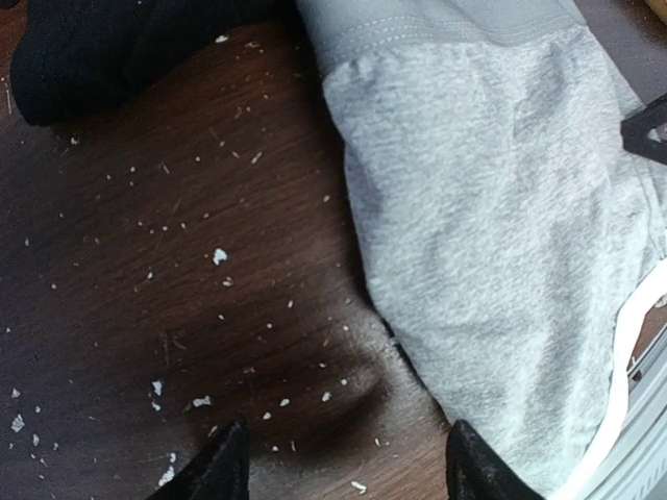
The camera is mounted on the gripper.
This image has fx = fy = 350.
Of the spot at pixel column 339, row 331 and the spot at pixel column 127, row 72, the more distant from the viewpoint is the spot at pixel column 339, row 331.
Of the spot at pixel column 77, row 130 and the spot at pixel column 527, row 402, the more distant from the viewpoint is the spot at pixel column 527, row 402.
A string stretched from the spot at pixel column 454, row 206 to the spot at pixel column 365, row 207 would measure 30 mm.
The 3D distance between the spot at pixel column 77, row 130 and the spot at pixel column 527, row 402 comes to 194 mm.
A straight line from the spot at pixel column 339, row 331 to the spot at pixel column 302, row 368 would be 17 mm long.
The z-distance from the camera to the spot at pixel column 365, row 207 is 106 mm.
